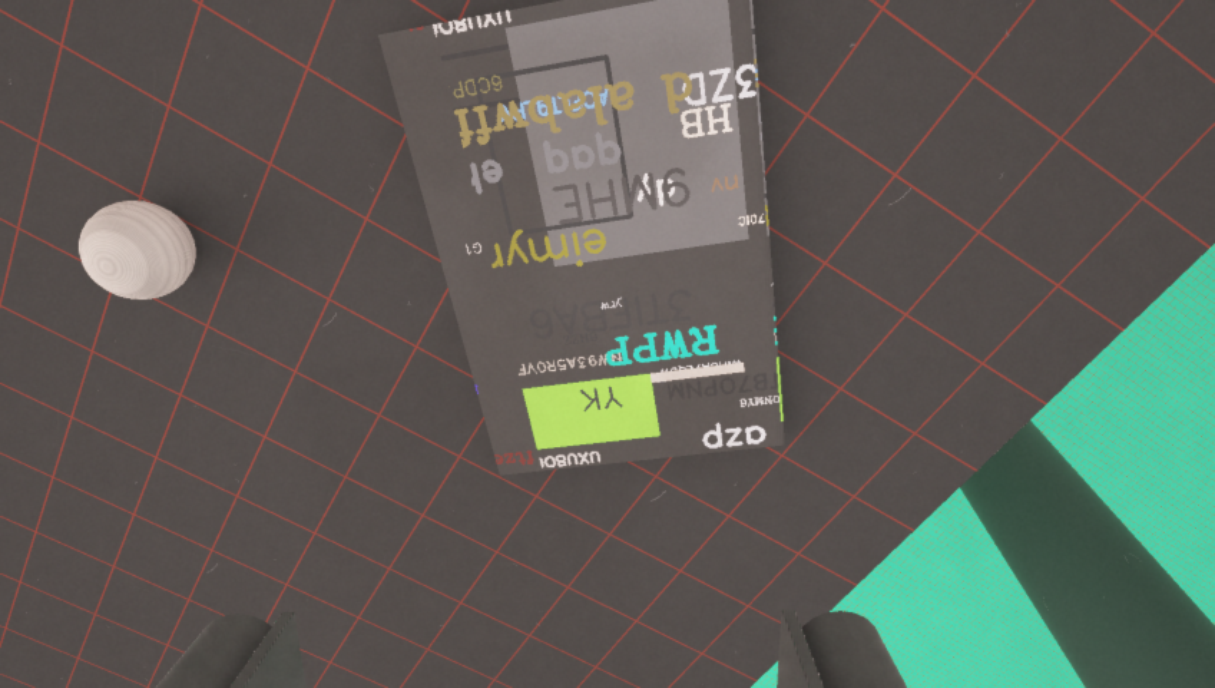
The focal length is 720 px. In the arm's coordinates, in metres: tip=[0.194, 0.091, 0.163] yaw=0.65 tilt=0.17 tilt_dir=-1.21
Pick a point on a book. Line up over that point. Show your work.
Book: pixel (601, 224)
Spot straight below the gripper: (613, 238)
Gap right in the image ≈ -0.005 m
Gap up in the image ≈ 0.006 m
Image right, in the arm's axes = (cos(yaw), sin(yaw)) = (cos(0.65), sin(0.65)) = (0.796, 0.605)
Image up, in the arm's axes = (-sin(yaw), cos(yaw)) = (-0.605, 0.796)
Move = gap right × image right + gap up × image up = -0.005 × (0.796, 0.605) + 0.006 × (-0.605, 0.796) = (-0.008, 0.002) m
Target = tip + move = (0.194, 0.091) + (-0.008, 0.002) = (0.186, 0.093) m
Length of the move = √((-0.008)² + 0.002²) = 0.008 m
Lined up to begin with (within 0.02 m)? 0.008 < 0.02, so yes
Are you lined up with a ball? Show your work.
Ball: pixel (136, 250)
Spot straight below the gripper: (613, 238)
Gap right in the image ≈ -0.182 m
Gap up in the image ≈ 0.003 m
Image right, in the arm's axes = (cos(yaw), sin(yaw)) = (cos(0.65), sin(0.65)) = (0.796, 0.605)
Image up, in the arm's axes = (-sin(yaw), cos(yaw)) = (-0.605, 0.796)
Move = gap right × image right + gap up × image up = -0.182 × (0.796, 0.605) + 0.003 × (-0.605, 0.796) = (-0.147, -0.108) m
Target = tip + move = (0.194, 0.091) + (-0.147, -0.108) = (0.047, -0.017) m
Length of the move = √((-0.147)² + (-0.108)²) = 0.182 m
Lined up (within 0.02 m)? 0.182 ≥ 0.02, so no
